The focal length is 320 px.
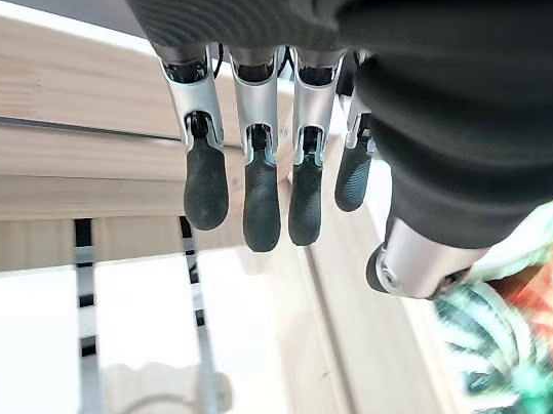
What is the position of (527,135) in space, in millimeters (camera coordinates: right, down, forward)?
(41, -12, 52)

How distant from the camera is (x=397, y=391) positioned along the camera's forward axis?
0.20 meters

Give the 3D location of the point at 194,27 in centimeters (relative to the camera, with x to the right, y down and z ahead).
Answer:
(-1.8, -4.0, 7.3)

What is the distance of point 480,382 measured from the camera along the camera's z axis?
0.748 ft

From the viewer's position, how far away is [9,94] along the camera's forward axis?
0.16 m

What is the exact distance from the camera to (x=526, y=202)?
6.3 cm

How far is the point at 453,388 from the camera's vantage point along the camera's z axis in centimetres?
17.5

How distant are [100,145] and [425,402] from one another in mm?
256

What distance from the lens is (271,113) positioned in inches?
5.47

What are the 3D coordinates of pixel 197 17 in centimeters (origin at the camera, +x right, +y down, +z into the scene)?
(-1.7, -4.0, 7.0)

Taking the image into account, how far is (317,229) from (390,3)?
0.11 metres

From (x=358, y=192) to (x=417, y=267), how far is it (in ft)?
0.18

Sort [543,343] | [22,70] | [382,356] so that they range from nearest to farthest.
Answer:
[22,70]
[382,356]
[543,343]

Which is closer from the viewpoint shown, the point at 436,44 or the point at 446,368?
the point at 436,44

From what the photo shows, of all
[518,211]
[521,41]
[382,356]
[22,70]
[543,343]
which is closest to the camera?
[521,41]

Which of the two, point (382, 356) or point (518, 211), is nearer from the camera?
point (518, 211)

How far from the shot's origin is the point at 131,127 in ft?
0.68

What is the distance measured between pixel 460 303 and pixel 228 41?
30.5 cm

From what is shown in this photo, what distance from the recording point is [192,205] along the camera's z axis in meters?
0.12

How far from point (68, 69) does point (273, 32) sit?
0.13 meters

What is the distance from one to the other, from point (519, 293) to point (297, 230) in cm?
38.5

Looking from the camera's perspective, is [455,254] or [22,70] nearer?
[455,254]

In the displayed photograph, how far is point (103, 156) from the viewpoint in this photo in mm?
232
